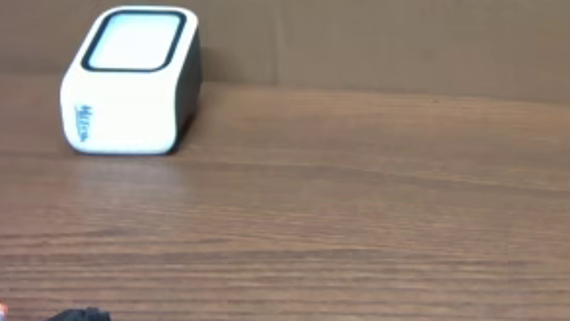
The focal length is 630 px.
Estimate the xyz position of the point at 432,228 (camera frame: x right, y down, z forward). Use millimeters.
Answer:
(100, 46, 421)

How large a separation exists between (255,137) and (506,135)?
0.22 metres

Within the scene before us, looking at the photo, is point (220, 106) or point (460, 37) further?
point (220, 106)

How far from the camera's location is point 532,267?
376 millimetres

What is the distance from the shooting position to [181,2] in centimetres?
63.8

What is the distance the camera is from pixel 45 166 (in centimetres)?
53.3

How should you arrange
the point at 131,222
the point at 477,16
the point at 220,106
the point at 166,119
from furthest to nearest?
the point at 220,106
the point at 477,16
the point at 166,119
the point at 131,222

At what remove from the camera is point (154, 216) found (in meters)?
0.46

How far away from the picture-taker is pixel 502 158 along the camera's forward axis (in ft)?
1.62

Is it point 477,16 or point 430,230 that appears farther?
point 477,16

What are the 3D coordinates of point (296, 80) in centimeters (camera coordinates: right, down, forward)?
(1.4, -8.1, 64.5)

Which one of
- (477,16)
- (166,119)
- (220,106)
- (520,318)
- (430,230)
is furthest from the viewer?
(220,106)

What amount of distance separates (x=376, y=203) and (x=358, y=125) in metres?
0.12

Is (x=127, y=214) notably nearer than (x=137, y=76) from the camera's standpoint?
Yes

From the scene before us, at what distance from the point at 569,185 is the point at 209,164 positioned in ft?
0.92

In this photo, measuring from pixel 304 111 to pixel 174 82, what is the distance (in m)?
0.13

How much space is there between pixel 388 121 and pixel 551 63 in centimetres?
16.7

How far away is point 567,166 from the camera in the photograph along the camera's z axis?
47.4 cm

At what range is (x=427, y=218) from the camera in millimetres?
431

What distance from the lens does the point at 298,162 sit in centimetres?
51.1

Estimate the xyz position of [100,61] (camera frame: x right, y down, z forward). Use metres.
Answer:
(-0.144, -0.080, 0.537)

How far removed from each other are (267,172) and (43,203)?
15.6 centimetres

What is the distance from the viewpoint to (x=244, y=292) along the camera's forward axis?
0.38 metres
